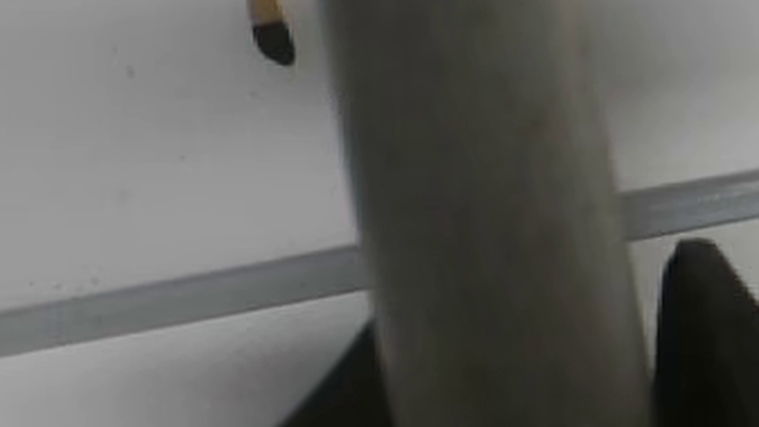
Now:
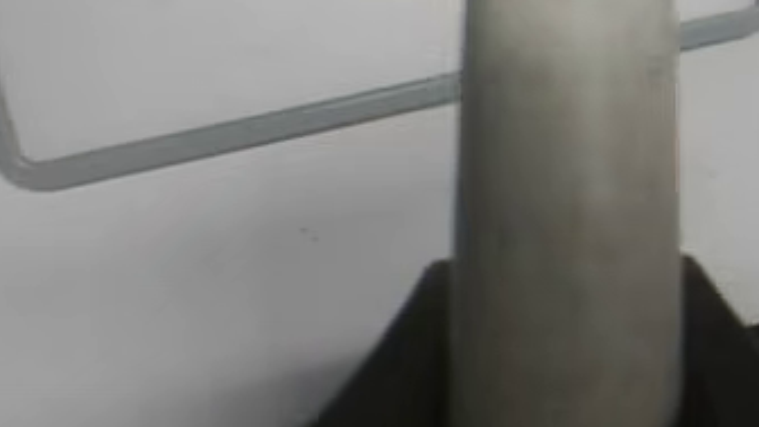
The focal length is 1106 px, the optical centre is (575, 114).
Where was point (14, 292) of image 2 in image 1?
out of view
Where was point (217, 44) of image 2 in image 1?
[49, 170]
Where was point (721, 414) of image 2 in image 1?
on the gripper
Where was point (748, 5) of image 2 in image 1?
out of view
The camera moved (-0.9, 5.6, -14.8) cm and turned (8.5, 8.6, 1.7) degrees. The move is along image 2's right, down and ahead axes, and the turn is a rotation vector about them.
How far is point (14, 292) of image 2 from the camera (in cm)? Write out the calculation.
Match in image 1: out of view, so can't triangulate
Depth ~ 31.6 cm
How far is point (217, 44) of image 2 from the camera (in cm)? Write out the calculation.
Match in image 1: (49, 170)
Lens distortion: small
Without the rotation = (49, 170) rotated by (-8.5, -8.6, -1.7) degrees = (-182, 370)
Parallax in x = -182 - 217 = -399 px
Pixels from centre = -182 - 575 = -757 px
Depth = (focal length * move right - pixels from centre * move ahead) / parallax = (1106 * (-0.9) - (-757) * (-14.8)) / (-399) = (-995.4 - 11203.6) / (-399) = -12199 / (-399) = 30.6 cm
